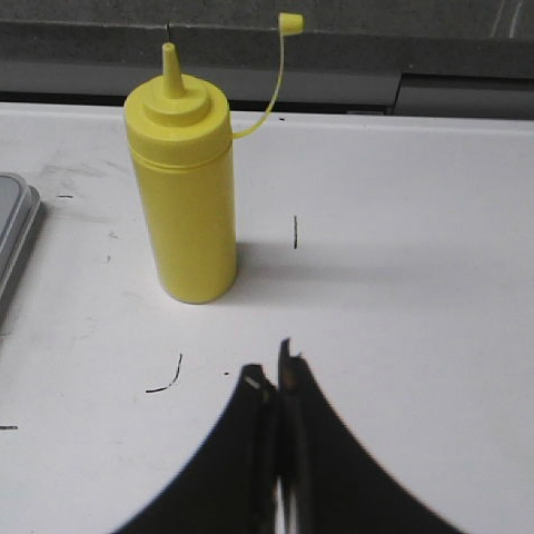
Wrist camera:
<question>9.4 cm forward along the gripper axis — would that still leave it short of the bottle at 178,130?</question>
<answer>yes</answer>
<question>Where does the bottle at 178,130 sit laterally compared with the fingertips?</question>
<answer>5.2 cm left</answer>
